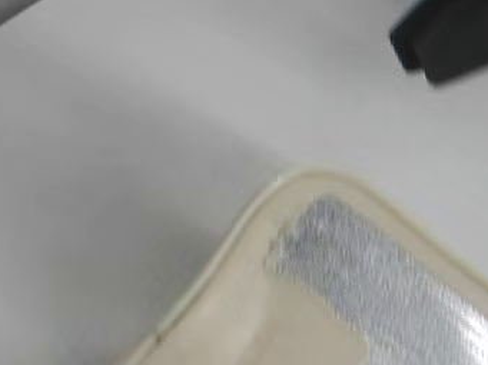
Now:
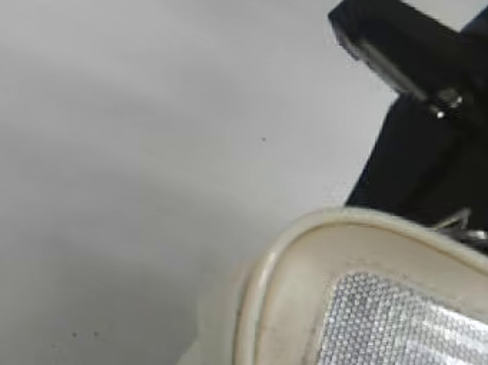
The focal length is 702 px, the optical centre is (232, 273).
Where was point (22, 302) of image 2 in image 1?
[144, 249]
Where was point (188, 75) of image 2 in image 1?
[293, 142]
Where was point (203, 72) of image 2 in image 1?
[304, 142]
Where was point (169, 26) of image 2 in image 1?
[289, 111]
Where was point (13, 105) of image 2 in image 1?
[173, 140]
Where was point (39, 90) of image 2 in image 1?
[192, 134]
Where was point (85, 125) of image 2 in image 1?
[214, 159]
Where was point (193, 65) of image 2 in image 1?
[299, 136]
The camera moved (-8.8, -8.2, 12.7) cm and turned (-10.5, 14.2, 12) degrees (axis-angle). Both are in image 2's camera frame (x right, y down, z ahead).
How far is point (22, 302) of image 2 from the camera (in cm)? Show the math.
Same point in image 1: (144, 249)
Lens distortion: small
Without the rotation = (144, 249) rotated by (10.5, -14.2, -12) degrees = (-63, 152)
Parallax in y = 152 - 302 = -150 px
Pixels from centre = 152 - 273 = -121 px
Depth = (focal length × move down - pixels from centre × move ahead) / parallax = (702 × (-8.2) - (-121) × 12.7) / (-150) = (-5756.4 - (-1536.7)) / (-150) = -4219.7 / (-150) = 28.1 cm
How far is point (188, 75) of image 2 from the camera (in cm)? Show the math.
Same point in image 1: (293, 142)
Lens distortion: small
Without the rotation = (293, 142) rotated by (10.5, -14.2, -12) degrees = (72, 8)
Parallax in x = 72 - 188 = -116 px
Pixels from centre = 72 - 232 = -160 px
Depth = (focal length × move right - pixels from centre × move ahead) / parallax = (702 × (-8.8) - (-160) × 12.7) / (-116) = (-6177.6 - (-2032)) / (-116) = -4145.6 / (-116) = 35.7 cm
